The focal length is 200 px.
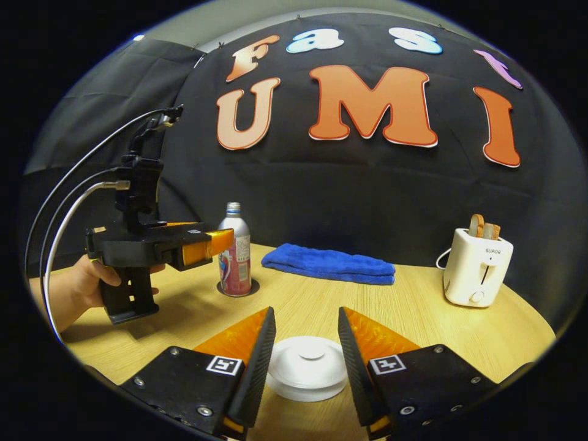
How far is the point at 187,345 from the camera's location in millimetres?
204

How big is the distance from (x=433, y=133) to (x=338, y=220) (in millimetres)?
430

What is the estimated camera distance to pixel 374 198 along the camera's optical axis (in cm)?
54.1

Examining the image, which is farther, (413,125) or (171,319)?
(413,125)

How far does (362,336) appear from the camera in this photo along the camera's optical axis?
0.10 m

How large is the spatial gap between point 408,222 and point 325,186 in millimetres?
285

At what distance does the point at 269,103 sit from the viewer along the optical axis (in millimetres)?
593

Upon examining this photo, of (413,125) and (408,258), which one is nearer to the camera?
(413,125)

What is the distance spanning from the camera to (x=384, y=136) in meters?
0.47

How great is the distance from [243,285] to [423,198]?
1.742 ft

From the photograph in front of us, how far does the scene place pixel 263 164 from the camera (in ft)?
2.20

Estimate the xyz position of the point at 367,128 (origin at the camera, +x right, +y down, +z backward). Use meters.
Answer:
(0.209, -0.305, -0.488)

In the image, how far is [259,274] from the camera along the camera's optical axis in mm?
503

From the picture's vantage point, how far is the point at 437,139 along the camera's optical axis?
39.4 centimetres

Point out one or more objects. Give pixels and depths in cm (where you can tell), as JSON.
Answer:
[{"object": "coaster", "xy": [253, 286]}, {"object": "lid", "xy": [309, 366]}, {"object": "bottle", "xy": [234, 258], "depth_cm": 34.6}]

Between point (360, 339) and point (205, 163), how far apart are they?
900 mm

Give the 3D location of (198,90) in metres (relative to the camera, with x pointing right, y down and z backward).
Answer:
(-0.491, -0.746, -0.693)

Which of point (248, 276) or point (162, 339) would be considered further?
point (248, 276)
